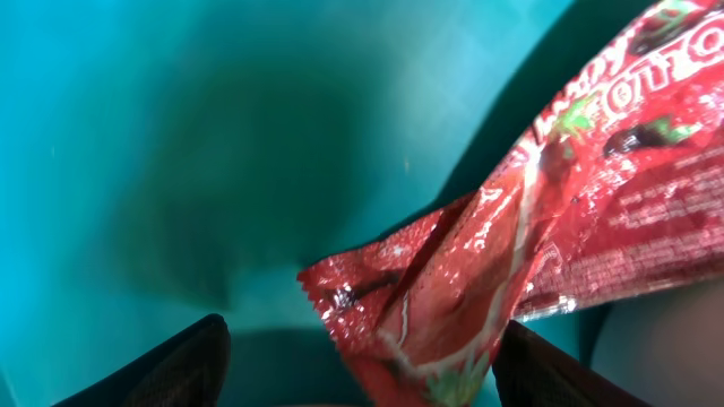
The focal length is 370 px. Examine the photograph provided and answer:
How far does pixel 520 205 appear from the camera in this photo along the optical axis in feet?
0.294

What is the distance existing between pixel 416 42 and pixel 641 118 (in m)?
0.058

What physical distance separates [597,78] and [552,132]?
0.59 inches

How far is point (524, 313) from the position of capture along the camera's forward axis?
102 millimetres

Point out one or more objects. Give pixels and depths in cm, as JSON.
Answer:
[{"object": "red wrapper", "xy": [532, 249], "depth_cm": 8.9}]

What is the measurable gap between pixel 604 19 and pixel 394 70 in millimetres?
54

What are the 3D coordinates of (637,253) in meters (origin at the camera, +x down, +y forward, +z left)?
(0.013, 0.096, -0.072)

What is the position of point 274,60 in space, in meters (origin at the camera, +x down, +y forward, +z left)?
(-0.036, 0.091, 0.022)

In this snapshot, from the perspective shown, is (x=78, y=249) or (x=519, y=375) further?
(x=78, y=249)

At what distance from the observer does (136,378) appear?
0.200ft

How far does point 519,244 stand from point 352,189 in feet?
0.147

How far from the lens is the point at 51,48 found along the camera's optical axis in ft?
0.292

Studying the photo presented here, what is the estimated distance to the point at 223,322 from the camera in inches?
3.62

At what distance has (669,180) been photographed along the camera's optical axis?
0.093 m

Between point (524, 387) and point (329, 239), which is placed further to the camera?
point (329, 239)

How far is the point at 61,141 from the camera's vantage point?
0.094 metres

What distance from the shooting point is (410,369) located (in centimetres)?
9.6
